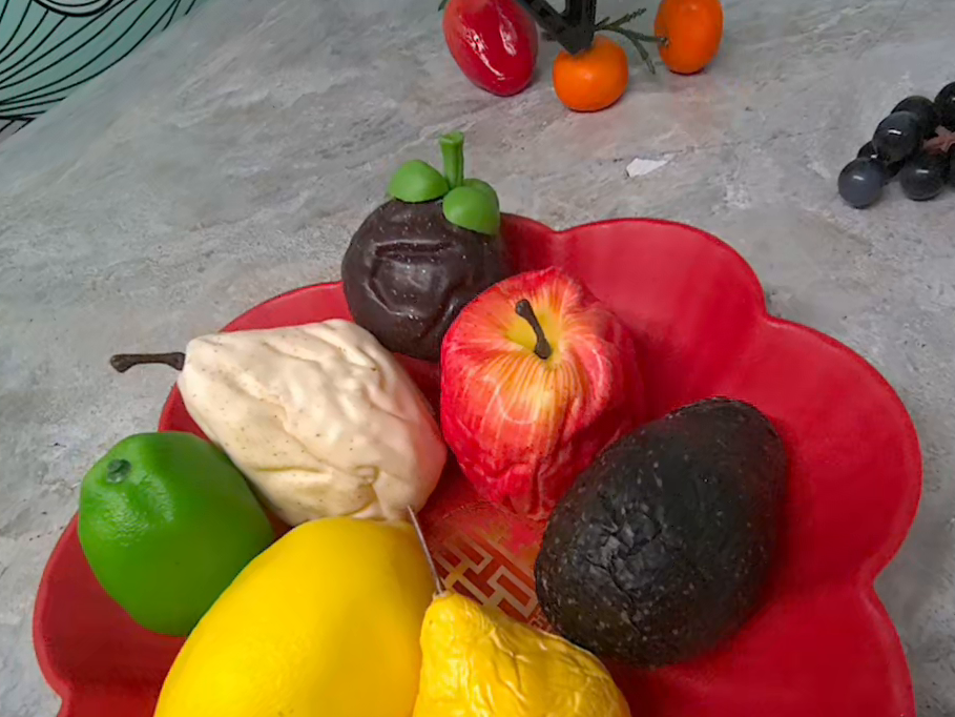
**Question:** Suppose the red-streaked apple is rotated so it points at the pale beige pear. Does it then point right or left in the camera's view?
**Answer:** Left.

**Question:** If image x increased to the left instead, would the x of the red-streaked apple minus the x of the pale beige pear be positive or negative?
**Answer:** Negative.

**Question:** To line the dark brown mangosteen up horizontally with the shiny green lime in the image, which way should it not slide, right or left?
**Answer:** Right.

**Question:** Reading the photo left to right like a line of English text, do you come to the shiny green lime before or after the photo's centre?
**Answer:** Before.

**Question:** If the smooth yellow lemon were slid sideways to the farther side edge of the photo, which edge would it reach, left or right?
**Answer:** Right.

